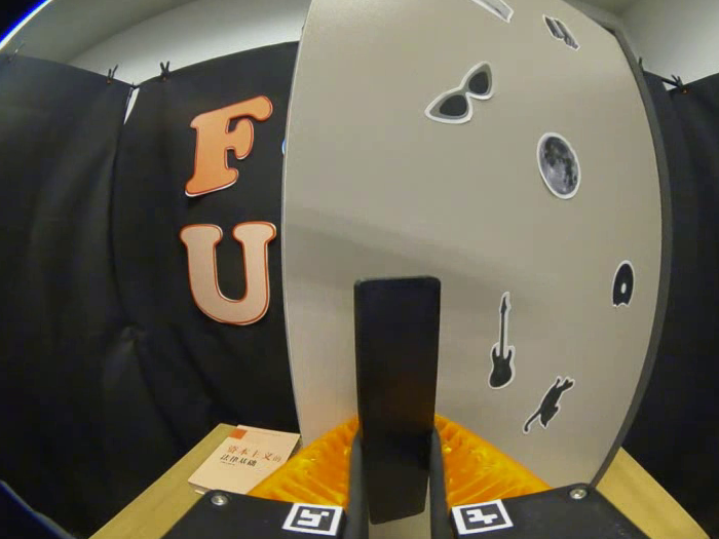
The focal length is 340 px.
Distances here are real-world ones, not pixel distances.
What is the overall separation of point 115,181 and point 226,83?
1.752ft

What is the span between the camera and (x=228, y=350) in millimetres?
870

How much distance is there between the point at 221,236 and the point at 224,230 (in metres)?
0.021

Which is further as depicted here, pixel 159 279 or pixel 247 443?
pixel 159 279

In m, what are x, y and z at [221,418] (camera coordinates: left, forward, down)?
(0.450, 0.902, 0.529)

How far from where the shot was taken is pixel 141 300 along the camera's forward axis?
0.897 meters

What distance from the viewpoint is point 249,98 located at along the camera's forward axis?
838mm

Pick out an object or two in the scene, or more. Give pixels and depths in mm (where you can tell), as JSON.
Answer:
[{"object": "wooden table", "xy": [159, 517]}, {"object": "cabinet door", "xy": [447, 234]}, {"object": "book", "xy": [244, 458], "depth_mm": 669}, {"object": "dark upright handle", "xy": [396, 388]}]

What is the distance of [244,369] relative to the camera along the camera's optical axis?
86.6 cm

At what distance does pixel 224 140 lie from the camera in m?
0.843

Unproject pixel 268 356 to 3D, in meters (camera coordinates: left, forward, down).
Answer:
(0.247, 0.849, 0.263)

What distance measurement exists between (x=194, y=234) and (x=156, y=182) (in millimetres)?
267

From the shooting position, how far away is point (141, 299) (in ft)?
2.943

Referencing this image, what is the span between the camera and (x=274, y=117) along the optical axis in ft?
2.685

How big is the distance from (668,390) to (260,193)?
54.99 inches

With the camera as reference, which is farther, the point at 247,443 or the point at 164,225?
the point at 164,225

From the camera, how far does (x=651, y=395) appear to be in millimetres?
676
